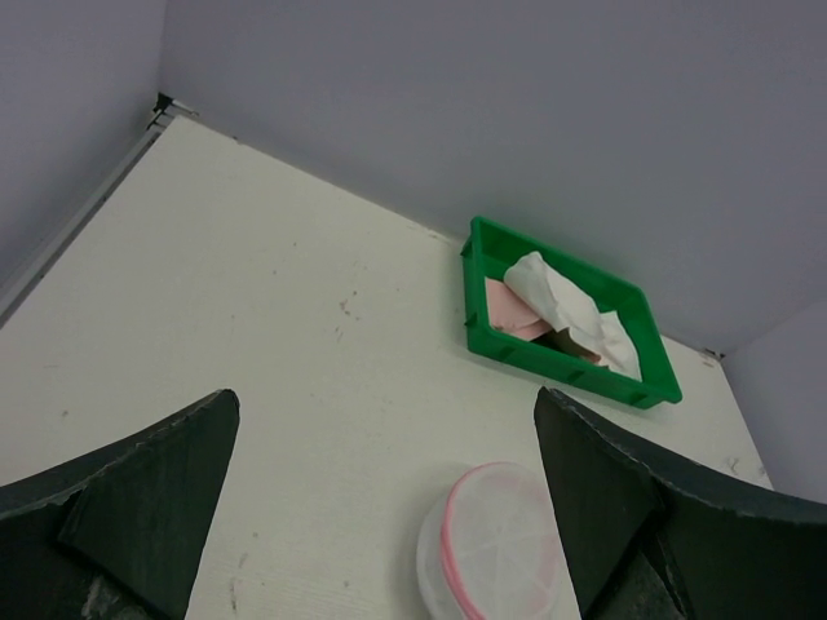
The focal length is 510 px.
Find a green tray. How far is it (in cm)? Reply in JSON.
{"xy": [569, 368], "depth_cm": 72.3}
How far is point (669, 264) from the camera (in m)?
0.91
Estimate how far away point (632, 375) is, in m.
0.81
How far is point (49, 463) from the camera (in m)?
0.40
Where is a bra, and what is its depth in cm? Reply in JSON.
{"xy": [556, 295], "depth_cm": 72.2}
